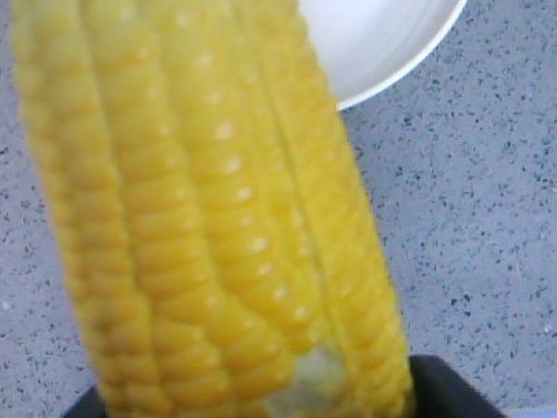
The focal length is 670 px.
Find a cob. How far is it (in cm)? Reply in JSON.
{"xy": [231, 292], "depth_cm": 8.3}
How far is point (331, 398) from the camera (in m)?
0.088
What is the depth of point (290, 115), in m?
0.088
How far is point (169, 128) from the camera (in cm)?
8.1
